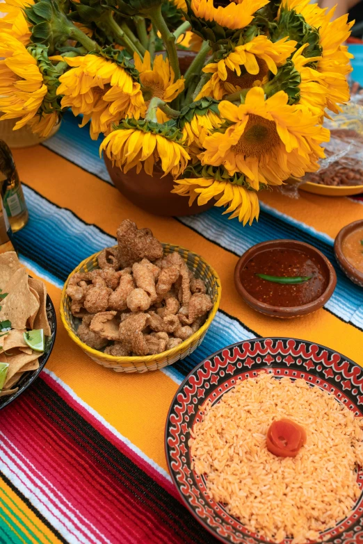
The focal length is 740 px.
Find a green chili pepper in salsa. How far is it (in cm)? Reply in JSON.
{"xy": [284, 278], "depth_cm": 107.8}
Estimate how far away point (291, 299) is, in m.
1.057
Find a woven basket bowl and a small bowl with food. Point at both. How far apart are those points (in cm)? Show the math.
Woven basket bowl: pixel (148, 359), depth ≈ 92.4 cm
Small bowl with food: pixel (140, 301), depth ≈ 96.2 cm
Offset across the image ≈ 7.2 cm
Depth offset = 96.2 - 92.4 = 3.8 cm
Distance = √(offset across the image² + depth offset²) = √(7.2² + 3.8²) = 8.1 cm
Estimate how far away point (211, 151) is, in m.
0.899
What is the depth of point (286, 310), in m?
1.021
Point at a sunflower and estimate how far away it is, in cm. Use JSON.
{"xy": [265, 139], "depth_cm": 92.2}
